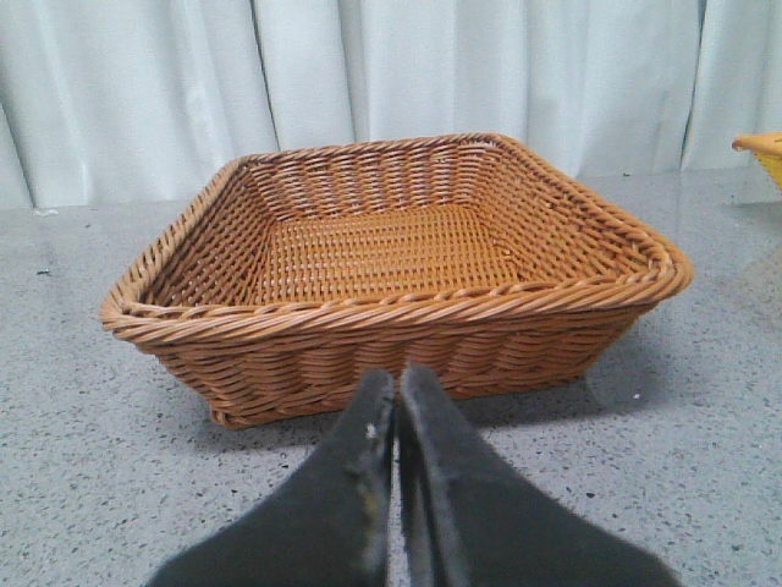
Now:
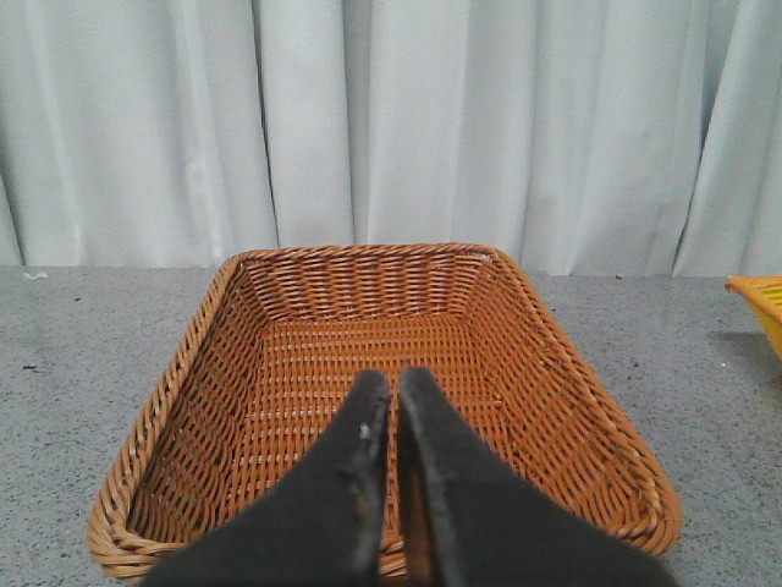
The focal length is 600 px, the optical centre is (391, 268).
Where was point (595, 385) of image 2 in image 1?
[602, 201]
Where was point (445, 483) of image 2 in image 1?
on the gripper
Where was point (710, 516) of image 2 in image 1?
[729, 326]
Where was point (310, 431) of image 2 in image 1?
[321, 289]
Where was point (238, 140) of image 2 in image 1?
[234, 57]
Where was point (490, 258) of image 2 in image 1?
[493, 143]
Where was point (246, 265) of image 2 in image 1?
[248, 168]
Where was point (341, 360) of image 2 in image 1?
[349, 241]
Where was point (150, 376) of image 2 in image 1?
hidden
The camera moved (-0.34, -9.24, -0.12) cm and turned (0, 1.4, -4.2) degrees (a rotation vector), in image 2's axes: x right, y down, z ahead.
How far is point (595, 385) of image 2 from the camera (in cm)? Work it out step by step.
Match in image 1: (602, 201)
Lens distortion: small
Corrected for the turn = (602, 201) rotated by (0, -1.4, 4.2) degrees = (590, 217)
Parallax in y = 217 - 385 = -168 px
Pixels from centre = 217 - 268 = -51 px
Depth = (focal length * move down - pixels from centre * move ahead) / parallax = (600 * (-9.24) - (-51) * (-0.12)) / (-168) = (-5544 - 6.12) / (-168) = -5550.12 / (-168) = 33.0 cm
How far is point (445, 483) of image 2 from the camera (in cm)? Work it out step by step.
Match in image 1: it moves with the camera, so can't triangulate
Depth by eye ≈ 7.0 cm
